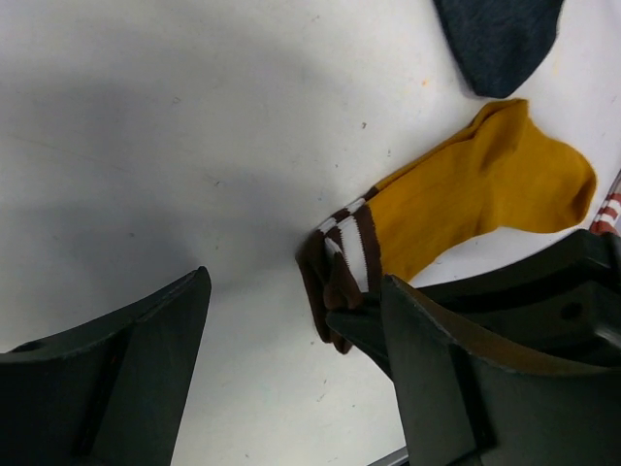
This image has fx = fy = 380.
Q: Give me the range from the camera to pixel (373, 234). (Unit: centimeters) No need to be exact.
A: approx. 21 cm
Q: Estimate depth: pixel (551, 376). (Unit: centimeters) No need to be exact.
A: approx. 4 cm
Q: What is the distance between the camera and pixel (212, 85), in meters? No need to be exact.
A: approx. 0.13 m
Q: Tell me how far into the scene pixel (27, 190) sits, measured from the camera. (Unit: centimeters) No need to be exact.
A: approx. 11 cm
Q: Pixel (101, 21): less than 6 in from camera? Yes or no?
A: yes
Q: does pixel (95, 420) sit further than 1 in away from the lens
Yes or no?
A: yes
